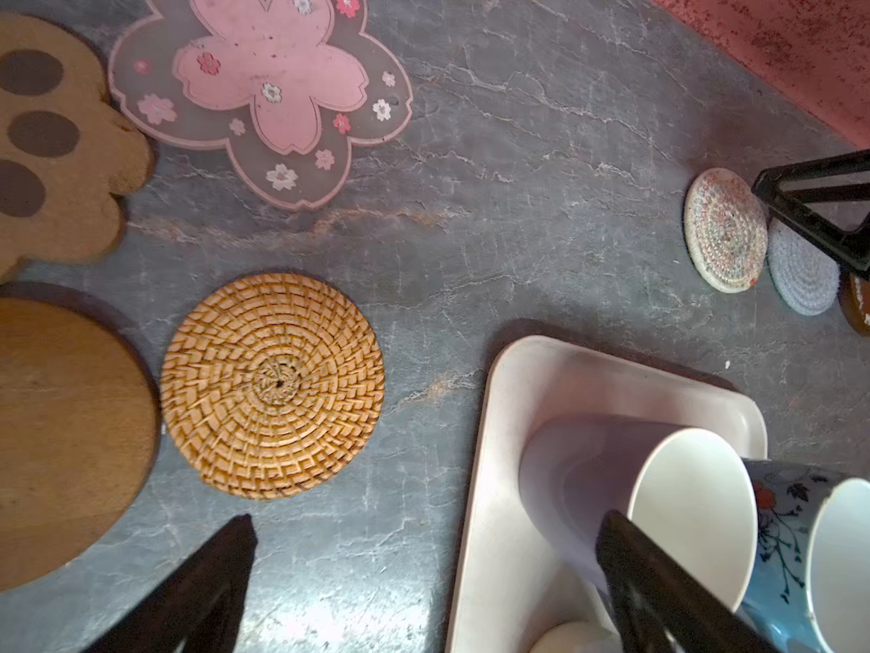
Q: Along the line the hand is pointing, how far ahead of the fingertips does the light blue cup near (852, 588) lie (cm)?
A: approx. 5.2 cm
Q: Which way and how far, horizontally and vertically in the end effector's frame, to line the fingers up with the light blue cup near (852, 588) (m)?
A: right: 0.229 m, down: 0.118 m
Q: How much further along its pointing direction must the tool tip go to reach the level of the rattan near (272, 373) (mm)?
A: approx. 100 mm
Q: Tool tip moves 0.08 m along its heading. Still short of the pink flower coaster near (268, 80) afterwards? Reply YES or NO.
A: YES
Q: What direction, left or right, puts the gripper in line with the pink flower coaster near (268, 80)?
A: left
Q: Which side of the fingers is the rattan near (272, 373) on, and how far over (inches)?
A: left: 3.1 in
